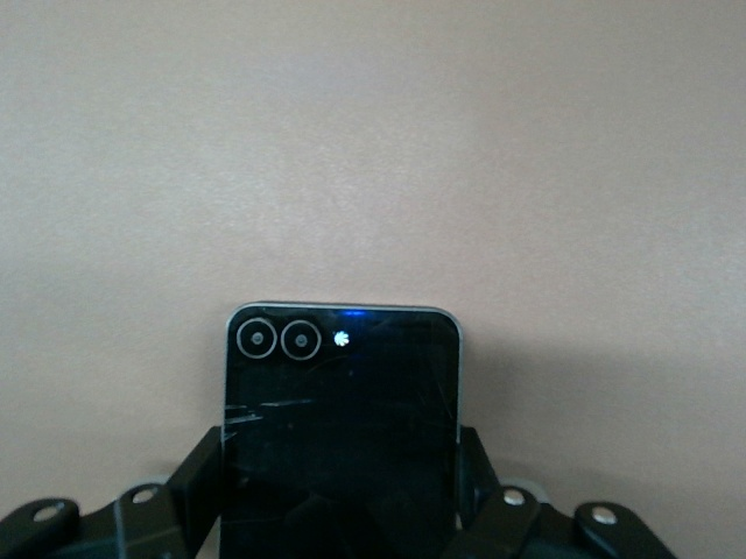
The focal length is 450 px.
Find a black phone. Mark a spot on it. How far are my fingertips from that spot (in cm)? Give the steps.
Where the fingertips would meet: pixel (346, 445), depth ≈ 16.4 cm
Black phone: pixel (340, 422), depth ≈ 13.6 cm
Ahead = object depth - fingertip depth = 13.6 - 16.4 = -2.8 cm
Right of the fingertips ≈ 0.0 cm
Down from the fingertips ≈ -1.7 cm
Straight-line distance = √(ahead² + right² + down²) = √((-2.8)² + 0.0² + (-1.7)²) = 3.3 cm
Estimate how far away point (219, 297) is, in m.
0.154
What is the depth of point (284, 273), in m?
0.154
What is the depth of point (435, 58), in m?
0.155
